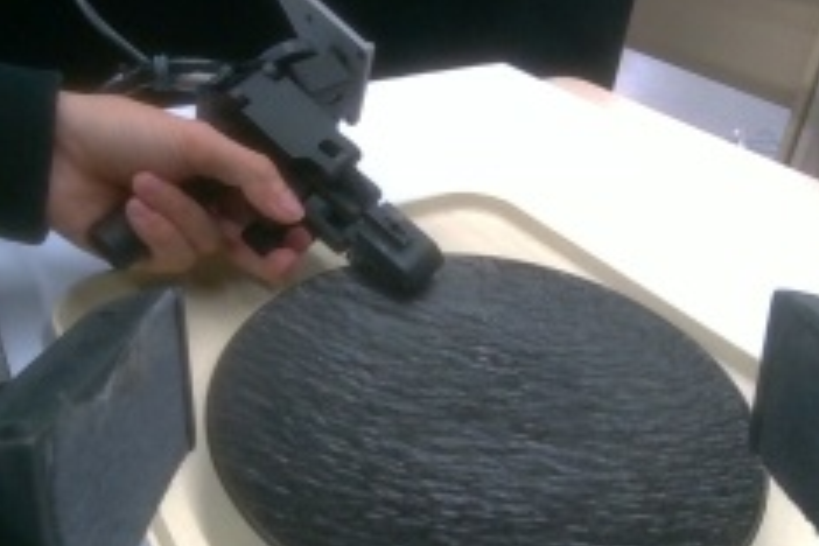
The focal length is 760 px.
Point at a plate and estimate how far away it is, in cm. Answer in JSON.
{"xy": [484, 435], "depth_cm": 29.0}
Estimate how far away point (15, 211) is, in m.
0.347
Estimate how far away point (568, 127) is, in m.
0.620
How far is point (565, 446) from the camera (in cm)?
28.6
